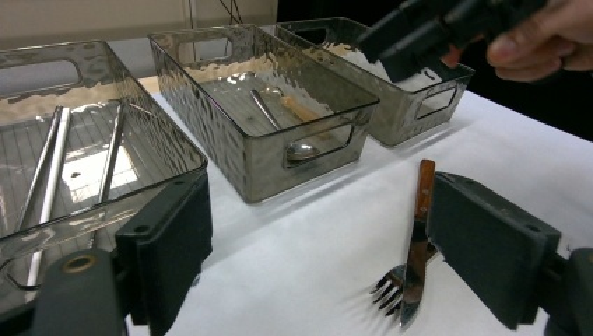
<question>So how far away from us is the point at column 304, row 270 in this picture? Answer in centimetres. Round it. Leave out the unit.</question>
<answer>24</answer>
<question>I'd like the distance from the camera to the point at column 44, row 73. Answer in centimetres. Round it. Leave out the unit.</question>
<answer>37</answer>
<question>Give the depth of the point at column 400, row 280 relative to the camera. Answer in centimetres. Round it. Leave out the unit.</question>
<answer>23</answer>
<question>Say the depth of the point at column 354, row 185. Answer in centimetres. Round it. Leave out the unit.</question>
<answer>32</answer>
<question>I'm trying to figure out if the point at column 280, row 209 or the point at column 259, row 279 is closer to the camera. Which?</question>
<answer>point at column 259, row 279</answer>
<question>depth from camera for the point at column 294, row 270
Answer in centimetres. Round it. Leave out the unit.</question>
<answer>23</answer>
